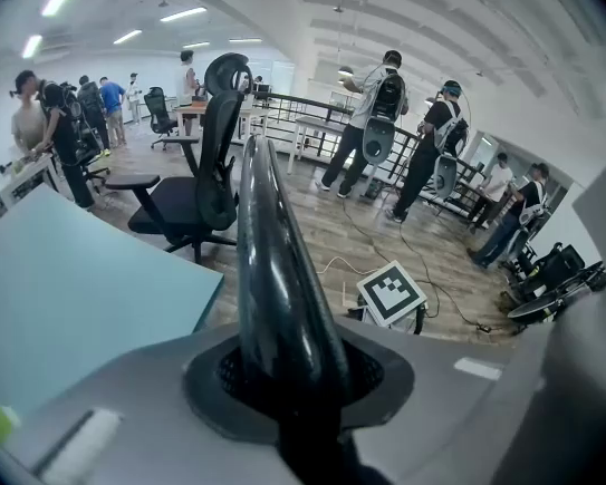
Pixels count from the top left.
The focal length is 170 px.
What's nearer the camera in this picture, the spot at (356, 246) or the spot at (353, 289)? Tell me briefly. That's the spot at (353, 289).
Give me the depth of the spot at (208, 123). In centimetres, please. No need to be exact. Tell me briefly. I'd say 40 cm.
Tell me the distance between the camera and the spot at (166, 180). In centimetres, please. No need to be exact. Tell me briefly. I'd estimate 87 cm.
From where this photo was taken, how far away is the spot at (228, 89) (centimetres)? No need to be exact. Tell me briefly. Estimated at 43 cm.
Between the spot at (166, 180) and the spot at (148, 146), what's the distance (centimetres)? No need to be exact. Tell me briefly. About 278 cm, straight-line.
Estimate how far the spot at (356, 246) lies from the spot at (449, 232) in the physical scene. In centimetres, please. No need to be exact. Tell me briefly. ~195 cm
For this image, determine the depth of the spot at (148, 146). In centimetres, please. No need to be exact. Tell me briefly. The spot at (148, 146) sits about 218 cm away.
